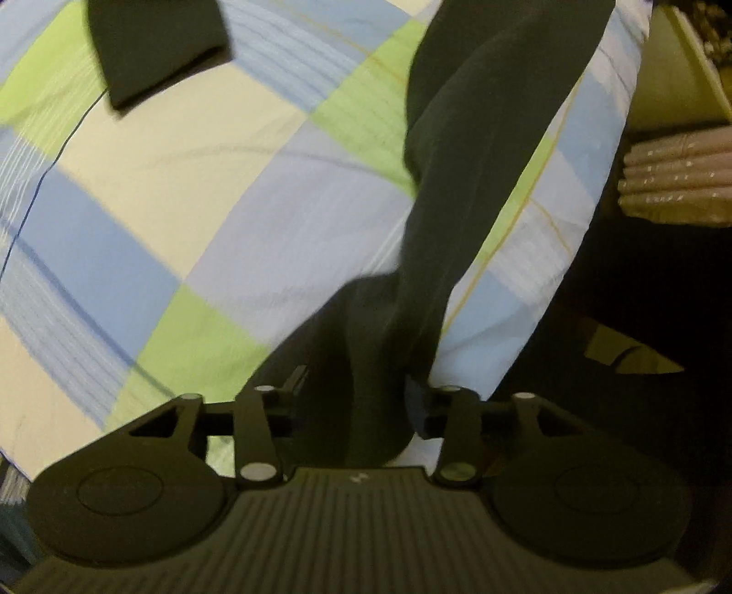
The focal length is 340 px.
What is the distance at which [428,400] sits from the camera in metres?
0.105

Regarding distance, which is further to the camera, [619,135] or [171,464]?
[619,135]

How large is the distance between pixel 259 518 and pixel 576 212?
287 millimetres

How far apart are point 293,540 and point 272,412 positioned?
2.15 inches

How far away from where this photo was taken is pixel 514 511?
0.048 m

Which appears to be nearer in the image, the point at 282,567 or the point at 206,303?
the point at 282,567

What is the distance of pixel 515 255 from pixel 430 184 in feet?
0.284

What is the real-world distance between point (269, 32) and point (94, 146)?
14.6cm

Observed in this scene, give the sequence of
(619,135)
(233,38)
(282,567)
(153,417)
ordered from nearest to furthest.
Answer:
1. (282,567)
2. (153,417)
3. (233,38)
4. (619,135)

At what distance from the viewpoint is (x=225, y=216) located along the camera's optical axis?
0.185 metres

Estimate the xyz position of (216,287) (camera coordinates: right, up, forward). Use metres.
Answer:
(-0.087, 0.008, 0.188)

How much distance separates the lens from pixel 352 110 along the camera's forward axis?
193mm

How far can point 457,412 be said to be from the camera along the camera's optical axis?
9.0cm

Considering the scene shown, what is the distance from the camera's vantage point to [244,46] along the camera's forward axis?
175mm

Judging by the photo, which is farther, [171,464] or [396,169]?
[396,169]

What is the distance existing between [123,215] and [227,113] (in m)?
0.093

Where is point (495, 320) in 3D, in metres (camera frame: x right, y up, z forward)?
(0.091, -0.013, 0.223)

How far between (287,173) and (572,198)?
0.716ft

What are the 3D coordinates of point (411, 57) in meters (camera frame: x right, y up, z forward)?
(0.034, 0.176, 0.197)

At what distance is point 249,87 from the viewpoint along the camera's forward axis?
0.591 feet

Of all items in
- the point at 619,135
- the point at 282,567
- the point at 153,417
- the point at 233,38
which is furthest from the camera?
the point at 619,135

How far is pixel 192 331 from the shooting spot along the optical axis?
0.612 feet

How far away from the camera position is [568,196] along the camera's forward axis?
0.748ft
